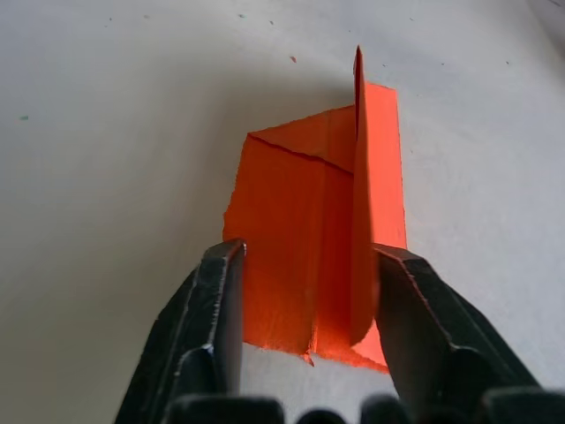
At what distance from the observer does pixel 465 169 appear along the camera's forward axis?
184 mm

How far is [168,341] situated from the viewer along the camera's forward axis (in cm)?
6.0

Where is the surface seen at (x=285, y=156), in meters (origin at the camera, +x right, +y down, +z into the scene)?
(0.001, -0.019, 0.125)

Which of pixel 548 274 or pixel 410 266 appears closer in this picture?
pixel 410 266

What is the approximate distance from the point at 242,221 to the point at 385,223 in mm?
51

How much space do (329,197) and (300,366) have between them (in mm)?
55

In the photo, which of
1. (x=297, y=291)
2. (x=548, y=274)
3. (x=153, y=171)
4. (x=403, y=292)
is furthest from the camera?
(x=548, y=274)

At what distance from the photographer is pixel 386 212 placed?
0.411 ft

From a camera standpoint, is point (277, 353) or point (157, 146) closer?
point (277, 353)

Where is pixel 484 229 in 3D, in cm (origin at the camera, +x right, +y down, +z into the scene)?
(10.1, 1.0, 17.1)

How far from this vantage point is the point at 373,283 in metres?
0.087

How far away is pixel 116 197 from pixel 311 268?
0.067 m

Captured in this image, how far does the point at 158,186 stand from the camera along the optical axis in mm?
121

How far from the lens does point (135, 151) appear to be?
124 millimetres

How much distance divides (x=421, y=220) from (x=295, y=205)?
0.243 feet

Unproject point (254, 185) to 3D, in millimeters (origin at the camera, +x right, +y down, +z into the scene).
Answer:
(-10, -9, 121)

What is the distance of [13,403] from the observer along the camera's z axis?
77mm

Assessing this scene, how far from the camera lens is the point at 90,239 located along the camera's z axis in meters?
0.103

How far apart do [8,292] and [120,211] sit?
0.118ft

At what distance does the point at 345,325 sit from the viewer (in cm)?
9.7

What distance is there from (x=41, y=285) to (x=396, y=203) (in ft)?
0.384

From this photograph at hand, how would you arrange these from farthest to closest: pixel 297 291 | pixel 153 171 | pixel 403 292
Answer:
1. pixel 153 171
2. pixel 297 291
3. pixel 403 292

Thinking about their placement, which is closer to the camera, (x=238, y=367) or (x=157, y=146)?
(x=238, y=367)
